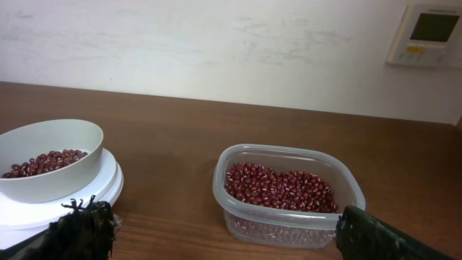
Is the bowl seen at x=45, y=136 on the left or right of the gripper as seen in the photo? Left!
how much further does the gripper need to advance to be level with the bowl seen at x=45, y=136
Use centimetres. About 20.0cm along the axis.
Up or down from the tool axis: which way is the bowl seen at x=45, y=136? It's down.
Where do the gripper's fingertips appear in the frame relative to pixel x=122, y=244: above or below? The gripper's fingertips appear above pixel x=122, y=244 in the frame.
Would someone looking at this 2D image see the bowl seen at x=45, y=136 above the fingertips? Yes.
